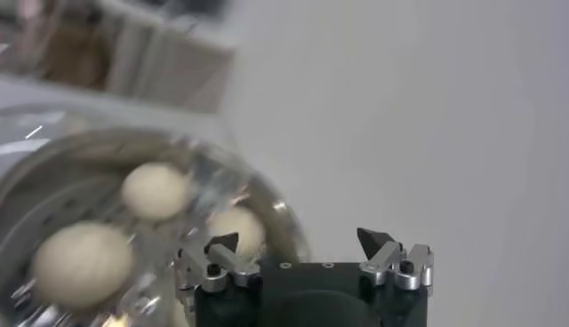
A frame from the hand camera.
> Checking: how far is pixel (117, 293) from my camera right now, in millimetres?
280 millimetres
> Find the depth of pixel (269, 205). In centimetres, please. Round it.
42 centimetres
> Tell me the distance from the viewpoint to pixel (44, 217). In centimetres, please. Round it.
30 centimetres
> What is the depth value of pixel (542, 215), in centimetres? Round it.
36 centimetres
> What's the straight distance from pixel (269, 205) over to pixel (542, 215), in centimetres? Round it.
35 centimetres
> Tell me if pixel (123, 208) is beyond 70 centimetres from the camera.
No
